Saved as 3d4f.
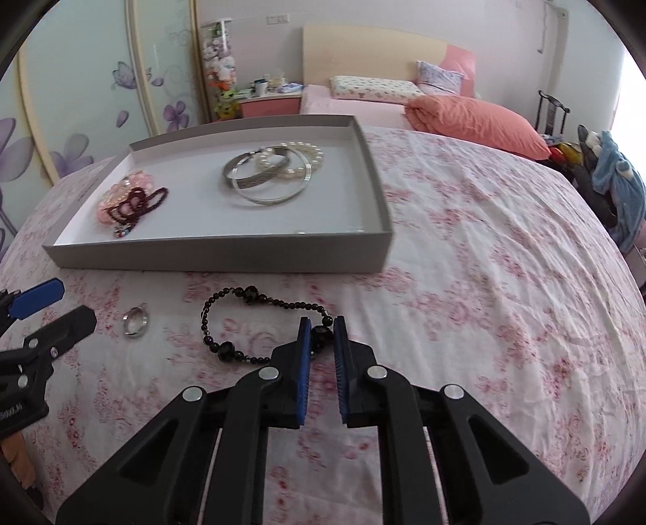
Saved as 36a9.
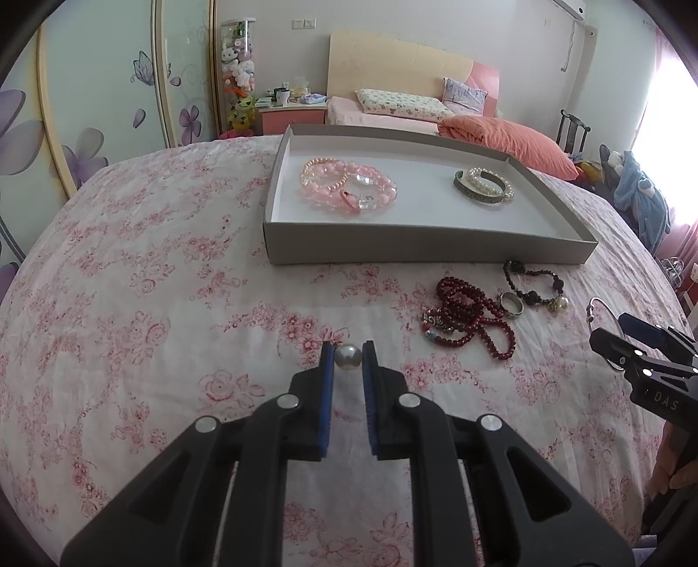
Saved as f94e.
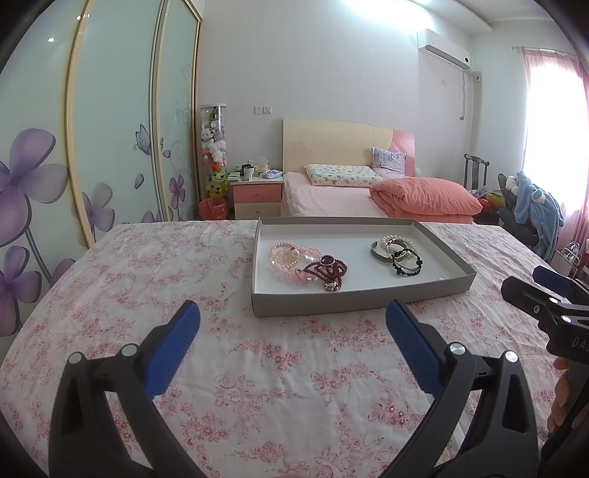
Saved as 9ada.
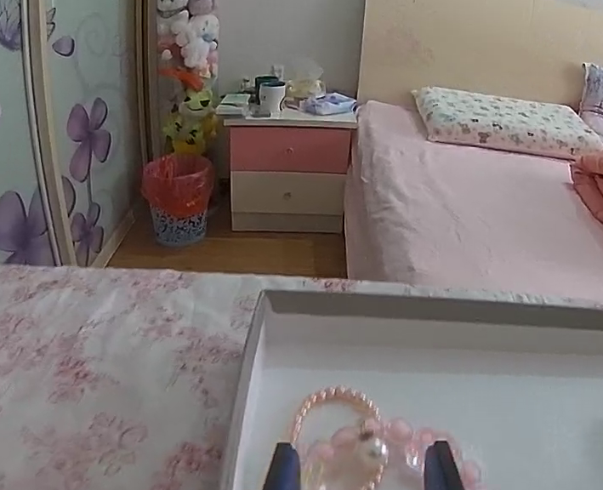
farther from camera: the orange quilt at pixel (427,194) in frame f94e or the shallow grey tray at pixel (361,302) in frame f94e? The orange quilt
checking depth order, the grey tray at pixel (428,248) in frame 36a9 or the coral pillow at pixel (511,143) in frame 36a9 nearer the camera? The grey tray
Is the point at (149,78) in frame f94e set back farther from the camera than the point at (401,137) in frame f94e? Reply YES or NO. NO
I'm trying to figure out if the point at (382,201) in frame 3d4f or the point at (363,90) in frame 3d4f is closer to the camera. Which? The point at (382,201) in frame 3d4f
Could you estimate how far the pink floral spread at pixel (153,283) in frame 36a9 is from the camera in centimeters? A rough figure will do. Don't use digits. Fifteen centimetres
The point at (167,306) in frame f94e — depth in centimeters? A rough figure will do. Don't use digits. Twenty-four centimetres
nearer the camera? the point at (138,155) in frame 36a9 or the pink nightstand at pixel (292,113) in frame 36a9 The point at (138,155) in frame 36a9
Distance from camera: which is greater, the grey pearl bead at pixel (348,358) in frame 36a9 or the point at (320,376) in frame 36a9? The grey pearl bead at pixel (348,358) in frame 36a9
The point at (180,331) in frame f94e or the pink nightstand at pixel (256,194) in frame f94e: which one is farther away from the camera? The pink nightstand at pixel (256,194) in frame f94e
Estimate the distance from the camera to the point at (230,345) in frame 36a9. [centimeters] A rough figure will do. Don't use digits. Thirteen centimetres
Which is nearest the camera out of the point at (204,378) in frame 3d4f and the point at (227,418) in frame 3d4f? The point at (227,418) in frame 3d4f
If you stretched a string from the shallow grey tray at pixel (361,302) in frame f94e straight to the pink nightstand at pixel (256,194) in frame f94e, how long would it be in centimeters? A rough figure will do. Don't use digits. One hundred eighty-three centimetres
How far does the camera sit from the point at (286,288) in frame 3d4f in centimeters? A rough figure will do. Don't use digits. Fifteen centimetres
